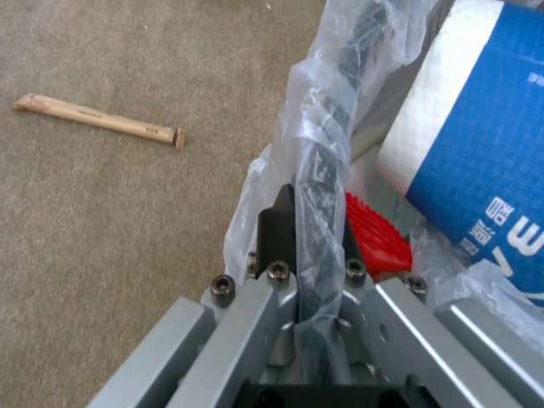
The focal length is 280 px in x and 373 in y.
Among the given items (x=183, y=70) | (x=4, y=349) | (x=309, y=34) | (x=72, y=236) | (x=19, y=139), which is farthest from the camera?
(x=309, y=34)

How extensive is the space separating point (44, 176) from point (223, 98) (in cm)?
28.8

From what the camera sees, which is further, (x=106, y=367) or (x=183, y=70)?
(x=183, y=70)

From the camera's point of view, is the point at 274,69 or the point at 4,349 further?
the point at 274,69

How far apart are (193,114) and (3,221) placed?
283 millimetres

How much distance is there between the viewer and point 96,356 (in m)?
0.33

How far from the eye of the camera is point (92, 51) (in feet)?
1.62

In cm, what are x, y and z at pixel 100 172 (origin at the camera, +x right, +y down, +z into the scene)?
(-25.7, -3.6, 41.1)

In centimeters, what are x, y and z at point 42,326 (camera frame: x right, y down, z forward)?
(-27.6, 11.1, 32.8)

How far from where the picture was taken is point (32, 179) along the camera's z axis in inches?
15.41

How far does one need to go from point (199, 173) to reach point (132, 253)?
0.13m

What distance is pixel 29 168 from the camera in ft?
1.30

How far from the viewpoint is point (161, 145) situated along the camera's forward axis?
44.4 centimetres

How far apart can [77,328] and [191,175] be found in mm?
210

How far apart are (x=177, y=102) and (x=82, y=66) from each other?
0.17 meters

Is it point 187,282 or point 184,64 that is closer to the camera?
point 187,282

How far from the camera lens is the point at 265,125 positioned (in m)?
0.49

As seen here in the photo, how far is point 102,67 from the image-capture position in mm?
484

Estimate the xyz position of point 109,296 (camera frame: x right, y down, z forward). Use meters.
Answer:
(-0.209, 0.089, 0.352)

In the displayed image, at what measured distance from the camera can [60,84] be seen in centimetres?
45.8

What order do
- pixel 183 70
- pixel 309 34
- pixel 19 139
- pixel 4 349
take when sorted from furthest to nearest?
pixel 309 34, pixel 183 70, pixel 19 139, pixel 4 349

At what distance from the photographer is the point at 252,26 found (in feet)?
1.91

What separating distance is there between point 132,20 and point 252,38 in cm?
23.6
